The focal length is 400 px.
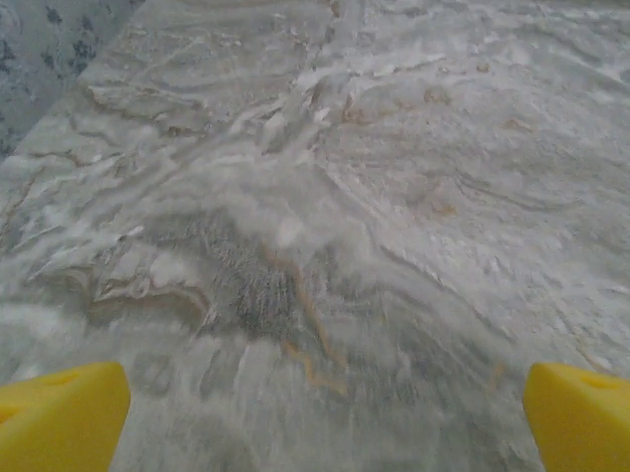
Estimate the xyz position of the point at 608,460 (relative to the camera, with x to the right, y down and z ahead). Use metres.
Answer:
(0.051, 0.039, 0.067)

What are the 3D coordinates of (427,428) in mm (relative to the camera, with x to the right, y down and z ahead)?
(35, 60, 122)

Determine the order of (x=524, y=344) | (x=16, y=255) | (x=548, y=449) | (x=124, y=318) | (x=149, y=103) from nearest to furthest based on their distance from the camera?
(x=548, y=449) < (x=524, y=344) < (x=124, y=318) < (x=16, y=255) < (x=149, y=103)

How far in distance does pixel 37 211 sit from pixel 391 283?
18.0 centimetres

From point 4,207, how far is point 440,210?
0.219 m

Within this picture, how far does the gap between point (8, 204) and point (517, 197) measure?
25.0 cm

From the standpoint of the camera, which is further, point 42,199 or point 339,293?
point 42,199

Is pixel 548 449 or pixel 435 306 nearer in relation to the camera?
pixel 548 449

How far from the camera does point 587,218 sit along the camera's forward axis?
0.507 feet

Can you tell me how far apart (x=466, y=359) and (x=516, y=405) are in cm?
1.9

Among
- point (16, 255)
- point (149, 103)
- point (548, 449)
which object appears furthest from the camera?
point (149, 103)

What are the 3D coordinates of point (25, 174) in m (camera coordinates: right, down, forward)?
(-0.161, -0.034, 0.218)

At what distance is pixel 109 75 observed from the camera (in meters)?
0.263

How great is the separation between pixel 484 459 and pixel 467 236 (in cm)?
7.9

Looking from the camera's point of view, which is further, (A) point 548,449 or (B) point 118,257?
(B) point 118,257

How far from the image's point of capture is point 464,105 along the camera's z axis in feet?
0.656

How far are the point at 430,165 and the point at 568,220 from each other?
60 millimetres

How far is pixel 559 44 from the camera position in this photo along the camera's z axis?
0.709ft

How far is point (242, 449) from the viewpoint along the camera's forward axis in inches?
4.98

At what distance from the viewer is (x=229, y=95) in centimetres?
23.2

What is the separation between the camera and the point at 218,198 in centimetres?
18.8

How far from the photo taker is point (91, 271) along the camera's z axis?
175mm

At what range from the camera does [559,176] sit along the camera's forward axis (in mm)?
167
